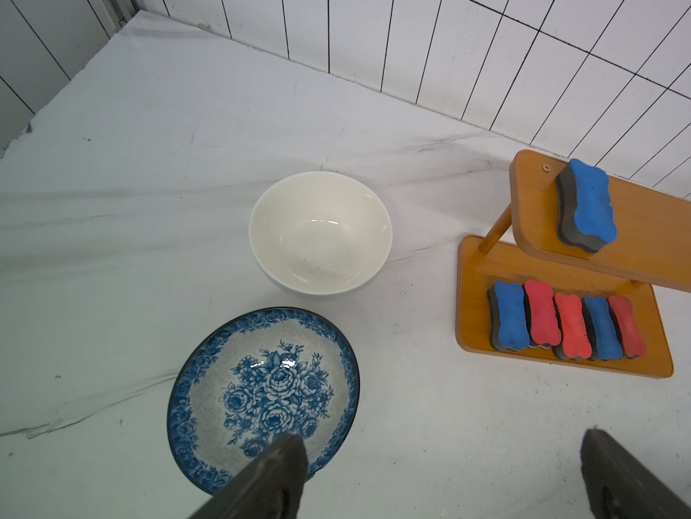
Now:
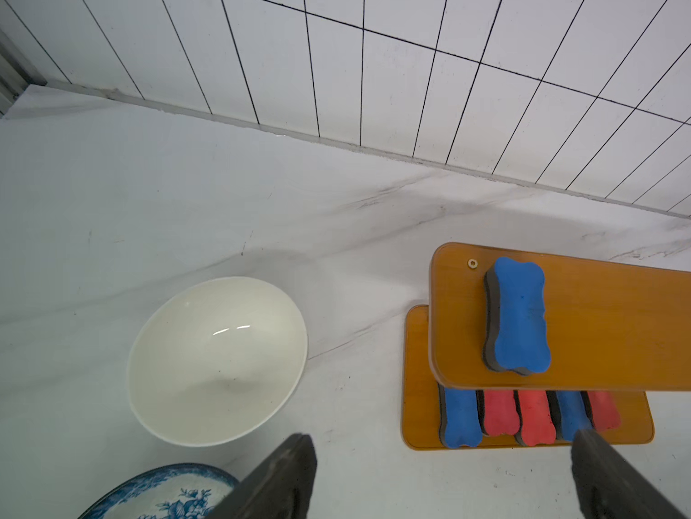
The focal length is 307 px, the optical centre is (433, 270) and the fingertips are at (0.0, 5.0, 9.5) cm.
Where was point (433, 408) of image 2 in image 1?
[485, 318]
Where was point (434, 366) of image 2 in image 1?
[520, 234]
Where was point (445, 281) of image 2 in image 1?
[526, 176]
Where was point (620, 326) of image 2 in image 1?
[664, 236]
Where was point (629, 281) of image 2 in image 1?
[671, 207]
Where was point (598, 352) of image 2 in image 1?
[647, 249]
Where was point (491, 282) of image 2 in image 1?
[564, 178]
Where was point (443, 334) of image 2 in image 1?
[526, 212]
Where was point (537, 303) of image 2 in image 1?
[604, 195]
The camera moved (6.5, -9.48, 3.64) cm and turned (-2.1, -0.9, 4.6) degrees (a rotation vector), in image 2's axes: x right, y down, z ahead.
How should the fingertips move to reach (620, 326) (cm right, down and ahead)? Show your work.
In image 1: (664, 236)
Lens distortion: small
With the camera's turn undone = (664, 236) rotated by (2.1, 0.9, -4.6) degrees = (669, 205)
Parallax in y = 205 − 326 = -121 px
Pixels from centre = 205 − 270 = -65 px
Depth = (focal length × move down − pixels from centre × move ahead) ÷ parallax = (307 × (-9.48) − (-65) × 3.64) ÷ (-121) = (-2910.36 − (-236.6)) ÷ (-121) = -2673.76 ÷ (-121) = 22.1 cm
Right of the camera ≈ 13.4 cm
Down from the camera ≈ 3.8 cm
From the fingertips = (right, down, depth) − fingertips = (13.4, 3.8, 22.1) − (0.0, 5.0, 9.5) = (13.4, -1.2, 12.6) cm
Would the fingertips close on that exact spot? no
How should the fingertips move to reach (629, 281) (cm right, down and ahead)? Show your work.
In image 1: (671, 207)
Lens distortion: small
With the camera's turn undone = (671, 207) rotated by (2.1, 0.9, -4.6) degrees = (675, 175)
Parallax in y = 175 − 281 = -106 px
Pixels from centre = 175 − 270 = -95 px
Depth = (focal length × move down − pixels from centre × move ahead) ÷ parallax = (307 × (-9.48) − (-95) × 3.64) ÷ (-106) = (-2910.36 − (-345.8)) ÷ (-106) = -2564.56 ÷ (-106) = 24.2 cm
Right of the camera = (x − centre x) × depth ÷ focal length = (629 − 433) × 24.2 ÷ 307 = 15.5 cm
Down from the camera = (y − centre y) × depth ÷ focal length = (281 − 270) × 24.2 ÷ 307 = 0.9 cm
From the fingertips = (right, down, depth) − fingertips = (15.5, 0.9, 24.2) − (0.0, 5.0, 9.5) = (15.5, -4.1, 14.7) cm
Would the fingertips close on that exact spot? no
